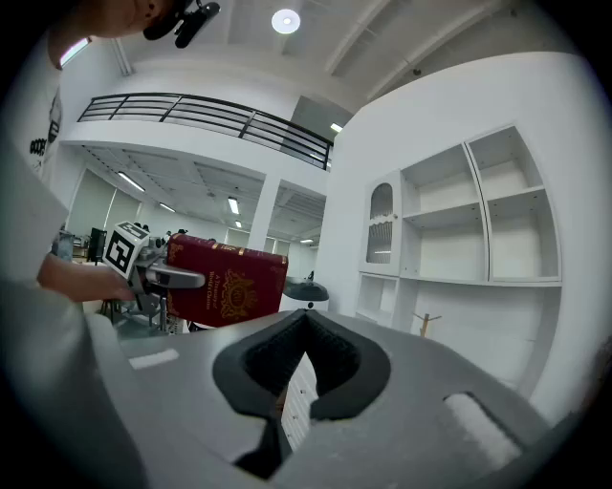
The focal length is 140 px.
- Less than 0.4 meters from the camera: is that where the point at column 420, row 313 is?
- No
- Find the distance between the point at column 234, row 234 and the point at column 326, row 156.
- Estimated: 5.14 meters.
- Judging from the image, how far is the point at column 326, row 266 from the point at column 198, row 224?
- Around 6.41 meters, point to point.
- Tell me if the point at column 313, row 294 is farther away than the point at column 335, row 225.
- No
- Estimate how far from the lens the point at column 234, row 234 is.
- Maybe 5.93 meters.
- I need the actual distance from the point at column 420, row 313 to the point at column 313, row 294, not the on-screen one.
- Best guess: 0.81 meters.
- what depth is the point at column 326, row 266 at
- Around 1.77 meters.
- Estimate the distance from the camera to the point at column 326, row 156.
- 2.38 meters, roughly.
